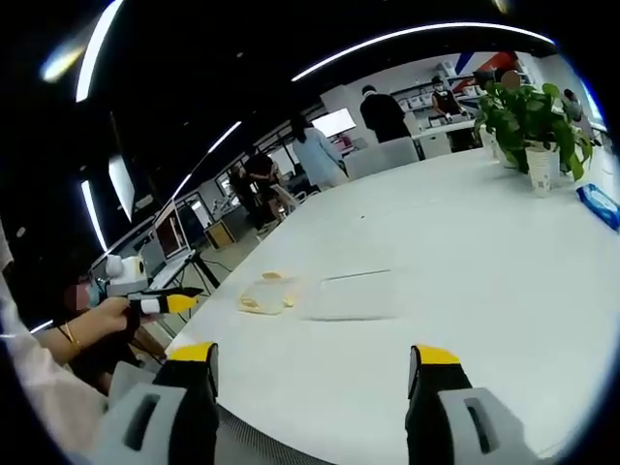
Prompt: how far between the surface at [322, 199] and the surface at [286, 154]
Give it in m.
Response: 4.747 meters

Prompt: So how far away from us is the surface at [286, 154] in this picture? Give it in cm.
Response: 518.4 centimeters

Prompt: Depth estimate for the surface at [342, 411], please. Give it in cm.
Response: 17.4 centimeters

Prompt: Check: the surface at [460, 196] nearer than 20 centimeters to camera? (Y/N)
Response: N

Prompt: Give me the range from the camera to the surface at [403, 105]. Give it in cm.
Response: 343.2 centimeters

